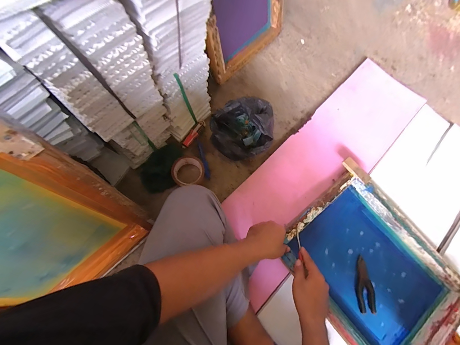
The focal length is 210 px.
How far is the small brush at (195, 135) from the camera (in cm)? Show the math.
Opposite edges: (203, 121), (184, 146)
Actual span parallel to the image plane ≈ 10.7 cm
Span in the image = √((203 - 184)² + (146 - 121)²) = 31 px
Distance = focal length × actual span / span in the image = 210 × 10.7 / 31 = 72.5 cm
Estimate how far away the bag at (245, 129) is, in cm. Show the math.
Opposite edges: (209, 125), (273, 125)
Actual span parallel to the image plane ≈ 19.8 cm
Span in the image = 273 - 209 = 64 px
Distance = focal length × actual span / span in the image = 210 × 19.8 / 64 = 65.0 cm
